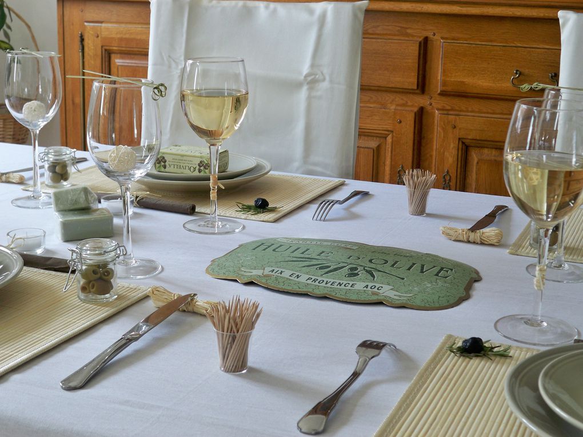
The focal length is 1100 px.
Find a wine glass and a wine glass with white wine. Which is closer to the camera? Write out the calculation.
Wine glass: at (125, 148), depth ≈ 119.1 cm
Wine glass with white wine: at (213, 120), depth ≈ 135.9 cm
Compare the depths: 119.1 < 135.9
Closer to the camera: wine glass
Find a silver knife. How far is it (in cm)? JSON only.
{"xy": [122, 343], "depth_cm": 103.7}
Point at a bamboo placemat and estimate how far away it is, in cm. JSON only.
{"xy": [227, 206], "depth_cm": 145.9}
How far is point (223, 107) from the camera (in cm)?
136.1
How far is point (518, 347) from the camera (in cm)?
104.3
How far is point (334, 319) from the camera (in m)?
1.102
